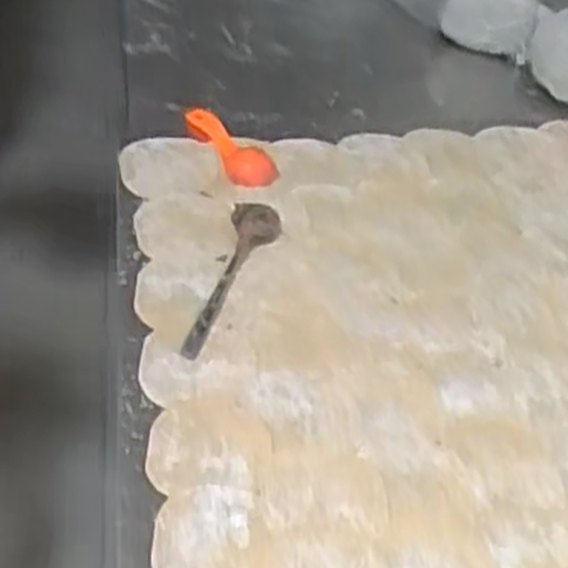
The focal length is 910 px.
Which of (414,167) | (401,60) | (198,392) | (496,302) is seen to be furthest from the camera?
(401,60)

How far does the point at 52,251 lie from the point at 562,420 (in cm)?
131.9

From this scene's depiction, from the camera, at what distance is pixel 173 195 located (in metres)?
0.791

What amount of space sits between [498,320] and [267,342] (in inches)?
7.25

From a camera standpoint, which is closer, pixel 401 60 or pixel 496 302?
pixel 496 302

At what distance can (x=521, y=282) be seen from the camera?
74.8cm

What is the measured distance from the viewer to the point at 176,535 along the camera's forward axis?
1.845 feet

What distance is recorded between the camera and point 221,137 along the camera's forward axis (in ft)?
2.726

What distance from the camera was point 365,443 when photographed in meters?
0.622

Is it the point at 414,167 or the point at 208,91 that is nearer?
the point at 414,167

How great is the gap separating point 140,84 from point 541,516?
66.2 centimetres

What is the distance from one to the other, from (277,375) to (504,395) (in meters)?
0.164

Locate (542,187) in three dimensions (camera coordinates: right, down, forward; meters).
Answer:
(0.222, -0.081, 0.808)

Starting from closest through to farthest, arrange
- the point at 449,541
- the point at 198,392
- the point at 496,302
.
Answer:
the point at 449,541 < the point at 198,392 < the point at 496,302

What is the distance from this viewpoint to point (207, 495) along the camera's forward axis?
0.584 metres

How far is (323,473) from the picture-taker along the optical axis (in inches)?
23.41

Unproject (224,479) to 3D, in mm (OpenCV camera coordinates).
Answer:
(-39, 129, 588)

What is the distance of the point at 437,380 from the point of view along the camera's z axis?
664 millimetres

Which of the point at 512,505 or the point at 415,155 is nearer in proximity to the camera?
the point at 512,505

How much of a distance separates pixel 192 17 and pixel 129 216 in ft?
0.992

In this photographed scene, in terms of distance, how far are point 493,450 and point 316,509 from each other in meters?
0.136

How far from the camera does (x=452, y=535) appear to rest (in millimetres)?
579

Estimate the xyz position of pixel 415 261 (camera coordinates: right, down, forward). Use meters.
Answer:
(0.106, -0.017, 0.749)
